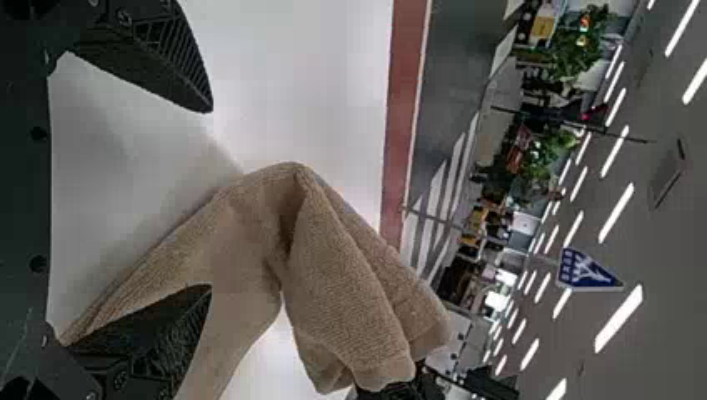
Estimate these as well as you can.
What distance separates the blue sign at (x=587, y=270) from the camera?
2985 millimetres from the camera.
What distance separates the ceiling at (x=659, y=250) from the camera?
4201 millimetres from the camera.
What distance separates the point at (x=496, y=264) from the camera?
9299 millimetres from the camera.
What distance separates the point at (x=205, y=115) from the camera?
225 millimetres from the camera.
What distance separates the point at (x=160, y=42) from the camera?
132 millimetres from the camera.
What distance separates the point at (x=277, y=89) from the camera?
277 millimetres from the camera.
